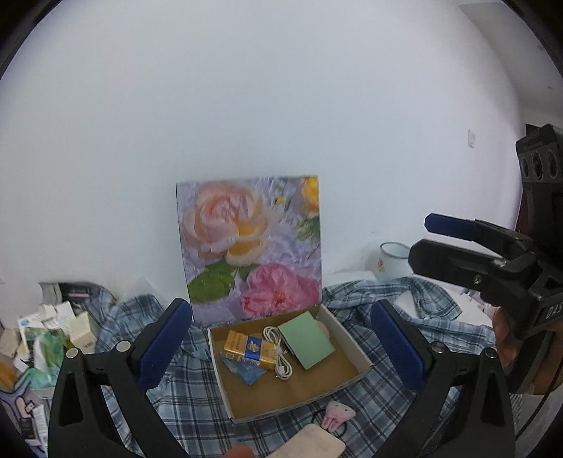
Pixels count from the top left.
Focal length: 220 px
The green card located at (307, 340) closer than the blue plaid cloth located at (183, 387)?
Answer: no
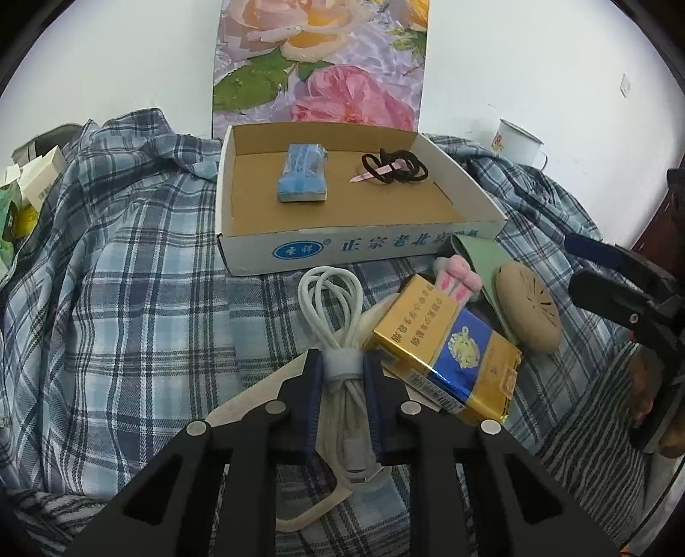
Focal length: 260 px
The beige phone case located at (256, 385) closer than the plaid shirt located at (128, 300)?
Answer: yes
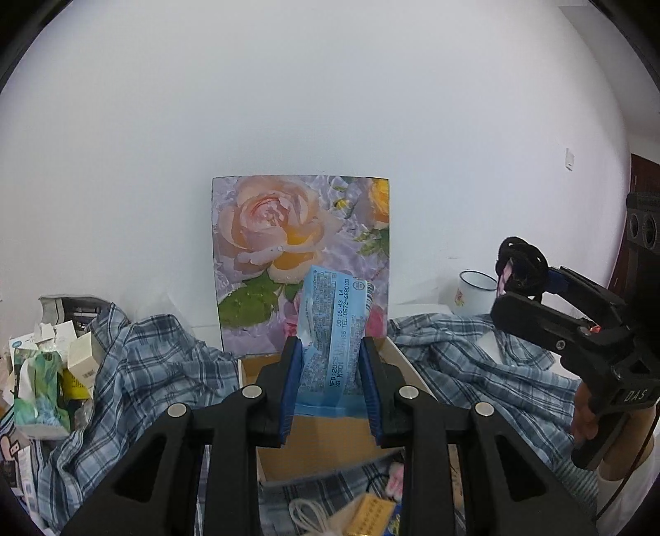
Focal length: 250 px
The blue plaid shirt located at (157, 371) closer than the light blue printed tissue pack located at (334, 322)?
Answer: no
